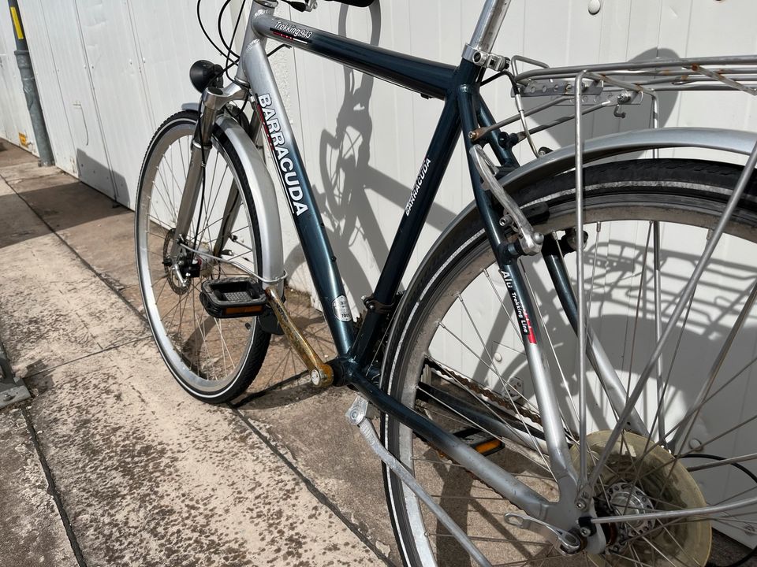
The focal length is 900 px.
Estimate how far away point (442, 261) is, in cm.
131.0
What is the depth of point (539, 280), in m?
1.710
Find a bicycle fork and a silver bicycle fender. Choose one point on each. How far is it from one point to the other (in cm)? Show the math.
Bicycle fork: pixel (198, 179), depth ≈ 195.5 cm
Silver bicycle fender: pixel (259, 199), depth ≈ 173.9 cm
Difference across the image ≈ 17.4 cm
Depth difference = 195.5 - 173.9 = 21.6 cm
Total distance = √(difference across the image² + depth difference²) = √(17.4² + 21.6²) = 27.7 cm
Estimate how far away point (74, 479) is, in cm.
180.5
